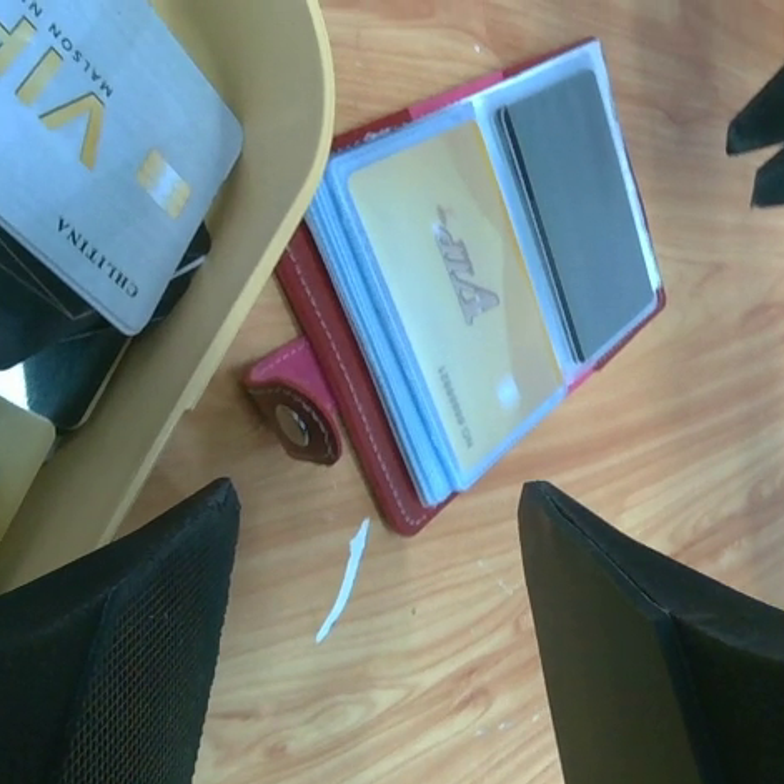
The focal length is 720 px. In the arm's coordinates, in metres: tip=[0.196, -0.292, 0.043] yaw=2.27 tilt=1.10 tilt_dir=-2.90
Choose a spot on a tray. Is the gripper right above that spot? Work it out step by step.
Tray: pixel (285, 150)
Spot straight below the gripper: (281, 487)
Gap right in the image: about -0.024 m
Gap up in the image: about 0.066 m
Image right, in the arm's axes = (cos(yaw), sin(yaw)) = (cos(2.27), sin(2.27)) = (-0.644, 0.765)
Image up, in the arm's axes = (-sin(yaw), cos(yaw)) = (-0.765, -0.644)
Move = gap right * image right + gap up * image up = -0.024 * (-0.644, 0.765) + 0.066 * (-0.765, -0.644) = (-0.035, -0.061) m
Target = tip + move = (0.196, -0.292) + (-0.035, -0.061) = (0.161, -0.353) m
Distance to move = sqrt((-0.035)^2 + (-0.061)^2) = 0.070 m
Lined up (within 0.02 m)? 0.070 >= 0.02, so no
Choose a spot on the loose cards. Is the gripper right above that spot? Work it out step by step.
Loose cards: pixel (17, 125)
Spot straight below the gripper: (281, 487)
Gap right in the image: about -0.070 m
Gap up in the image: about 0.058 m
Image right, in the arm's axes = (cos(yaw), sin(yaw)) = (cos(2.27), sin(2.27)) = (-0.644, 0.765)
Image up, in the arm's axes = (-sin(yaw), cos(yaw)) = (-0.765, -0.644)
Move = gap right * image right + gap up * image up = -0.070 * (-0.644, 0.765) + 0.058 * (-0.765, -0.644) = (0.001, -0.091) m
Target = tip + move = (0.196, -0.292) + (0.001, -0.091) = (0.197, -0.383) m
Distance to move = sqrt(0.001^2 + (-0.091)^2) = 0.091 m
Lined up (within 0.02 m)? 0.091 >= 0.02, so no
